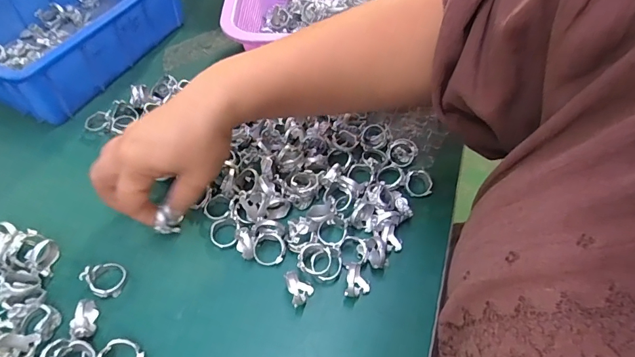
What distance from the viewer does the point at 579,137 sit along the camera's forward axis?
0.700 feet

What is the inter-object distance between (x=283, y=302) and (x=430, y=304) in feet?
0.37

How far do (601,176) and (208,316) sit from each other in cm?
25.9

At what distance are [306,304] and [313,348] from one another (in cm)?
3.1

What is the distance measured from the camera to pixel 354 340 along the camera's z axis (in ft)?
0.92

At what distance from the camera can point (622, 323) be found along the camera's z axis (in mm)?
160

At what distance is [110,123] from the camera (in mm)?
394

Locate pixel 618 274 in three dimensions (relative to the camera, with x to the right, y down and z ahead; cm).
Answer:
(12.6, 4.0, 16.4)

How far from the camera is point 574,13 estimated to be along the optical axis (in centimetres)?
20.5

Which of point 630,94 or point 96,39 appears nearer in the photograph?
point 630,94

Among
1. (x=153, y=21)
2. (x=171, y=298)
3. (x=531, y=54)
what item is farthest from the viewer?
(x=153, y=21)

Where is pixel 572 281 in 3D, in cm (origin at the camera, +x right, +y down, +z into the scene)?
(11.4, 4.6, 17.6)

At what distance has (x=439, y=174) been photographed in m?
0.37

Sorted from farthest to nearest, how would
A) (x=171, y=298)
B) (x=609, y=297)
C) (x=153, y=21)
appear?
(x=153, y=21), (x=171, y=298), (x=609, y=297)

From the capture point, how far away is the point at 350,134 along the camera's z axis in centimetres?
38.4

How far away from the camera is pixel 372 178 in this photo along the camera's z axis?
1.184 feet

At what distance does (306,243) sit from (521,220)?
0.518ft

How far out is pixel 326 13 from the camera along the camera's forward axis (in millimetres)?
417

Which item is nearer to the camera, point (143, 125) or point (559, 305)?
point (559, 305)

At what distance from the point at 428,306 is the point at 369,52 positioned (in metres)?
0.19

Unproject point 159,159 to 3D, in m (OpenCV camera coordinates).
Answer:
(-0.106, -0.013, 0.264)

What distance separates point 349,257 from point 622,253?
0.638 feet

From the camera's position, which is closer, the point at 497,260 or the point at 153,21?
the point at 497,260
